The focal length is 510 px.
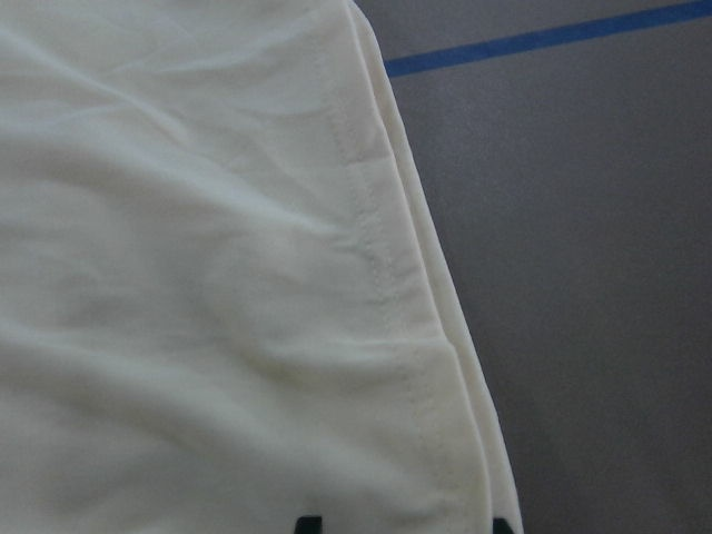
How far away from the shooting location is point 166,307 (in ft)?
0.61

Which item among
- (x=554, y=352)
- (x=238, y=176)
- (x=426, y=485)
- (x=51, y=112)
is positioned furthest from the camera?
(x=51, y=112)

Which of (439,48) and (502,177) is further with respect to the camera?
(439,48)

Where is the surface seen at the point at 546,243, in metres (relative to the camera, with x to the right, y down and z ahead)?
(0.071, -0.008, 0.194)

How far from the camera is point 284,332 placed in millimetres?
181

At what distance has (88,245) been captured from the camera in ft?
0.64

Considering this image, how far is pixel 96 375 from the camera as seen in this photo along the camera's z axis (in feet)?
0.59

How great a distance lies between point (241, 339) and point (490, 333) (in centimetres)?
8.8

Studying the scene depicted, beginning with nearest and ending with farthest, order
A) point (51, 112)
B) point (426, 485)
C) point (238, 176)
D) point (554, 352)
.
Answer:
1. point (426, 485)
2. point (554, 352)
3. point (238, 176)
4. point (51, 112)

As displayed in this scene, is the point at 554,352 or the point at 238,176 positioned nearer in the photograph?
the point at 554,352

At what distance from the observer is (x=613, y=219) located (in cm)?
19.5

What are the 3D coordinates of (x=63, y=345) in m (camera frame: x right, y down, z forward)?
(-0.105, 0.029, 0.183)

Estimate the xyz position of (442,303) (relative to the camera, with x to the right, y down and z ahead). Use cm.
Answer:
(3.0, 1.3, 18.1)

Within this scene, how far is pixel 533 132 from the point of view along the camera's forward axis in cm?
21.3

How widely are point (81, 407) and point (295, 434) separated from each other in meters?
0.07

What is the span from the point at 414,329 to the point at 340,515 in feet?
0.20

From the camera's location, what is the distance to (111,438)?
0.17 m

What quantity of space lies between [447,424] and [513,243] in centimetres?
7.4

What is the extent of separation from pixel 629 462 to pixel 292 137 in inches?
6.56

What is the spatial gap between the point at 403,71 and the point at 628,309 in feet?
0.45

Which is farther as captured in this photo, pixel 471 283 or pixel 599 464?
pixel 471 283

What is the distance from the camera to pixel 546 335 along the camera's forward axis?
0.592 ft

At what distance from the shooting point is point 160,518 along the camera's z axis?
0.528ft
